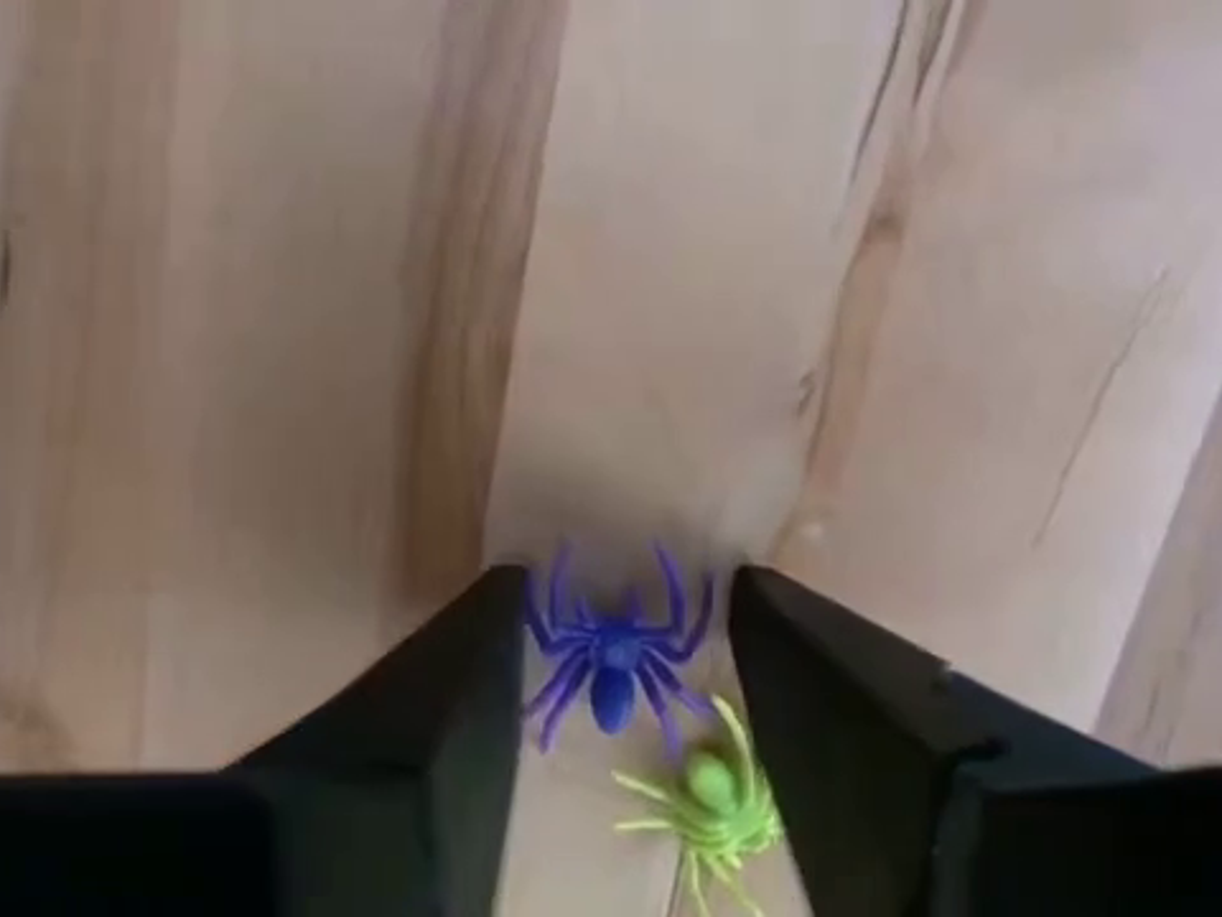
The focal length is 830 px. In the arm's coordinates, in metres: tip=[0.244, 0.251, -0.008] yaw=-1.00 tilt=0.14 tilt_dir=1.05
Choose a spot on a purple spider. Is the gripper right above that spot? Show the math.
Purple spider: at (614, 650)
Spot straight below the gripper: (646, 598)
Offset right in the picture ≈ -0.005 m
Offset up in the picture ≈ -0.005 m
Picture right, in the arm's axes = (cos(yaw), sin(yaw)) = (cos(-1.00), sin(-1.00)) = (0.540, -0.841)
Picture up, in the arm's axes = (-sin(yaw), cos(yaw)) = (0.841, 0.540)
Move = offset right * picture right + offset up * picture up = -0.005 * (0.540, -0.841) + (-0.005) * (0.841, 0.540) = (-0.007, 0.002) m
Goal = tip + move = (0.244, 0.251) + (-0.007, 0.002) = (0.237, 0.253) m
Distance to move = sqrt((-0.007)^2 + 0.002^2) = 0.007 m
Lined up (within 0.02 m)? 0.007 < 0.02, so yes
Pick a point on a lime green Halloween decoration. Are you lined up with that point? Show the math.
Lime green Halloween decoration: at (716, 806)
Spot straight below the gripper: (646, 598)
Offset right in the picture ≈ 0.010 m
Offset up in the picture ≈ -0.030 m
Picture right, in the arm's axes = (cos(yaw), sin(yaw)) = (cos(-1.00), sin(-1.00)) = (0.540, -0.841)
Picture up, in the arm's axes = (-sin(yaw), cos(yaw)) = (0.841, 0.540)
Move = offset right * picture right + offset up * picture up = 0.010 * (0.540, -0.841) + (-0.030) * (0.841, 0.540) = (-0.020, -0.025) m
Goal = tip + move = (0.244, 0.251) + (-0.020, -0.025) = (0.224, 0.226) m
Distance to move = sqrt((-0.020)^2 + (-0.025)^2) = 0.032 m
Lined up (within 0.02 m)? 0.032 >= 0.02, so no
